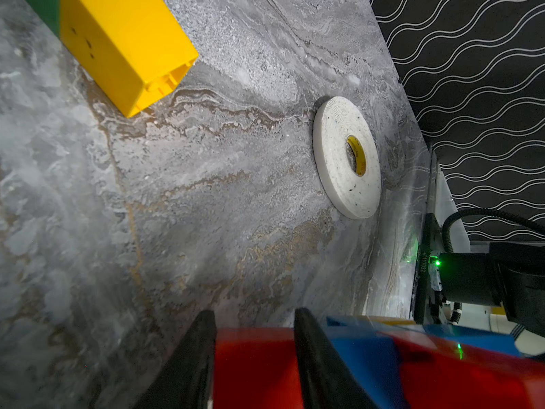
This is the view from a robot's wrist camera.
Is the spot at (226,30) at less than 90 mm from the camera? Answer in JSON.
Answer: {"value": false}
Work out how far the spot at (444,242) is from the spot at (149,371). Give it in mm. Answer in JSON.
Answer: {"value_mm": 455}
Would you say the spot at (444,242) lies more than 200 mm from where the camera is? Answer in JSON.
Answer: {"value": true}
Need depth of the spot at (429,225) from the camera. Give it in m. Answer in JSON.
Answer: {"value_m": 0.398}
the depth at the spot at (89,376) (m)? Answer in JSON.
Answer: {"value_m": 0.084}
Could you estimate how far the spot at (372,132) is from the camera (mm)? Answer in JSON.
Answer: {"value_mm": 313}
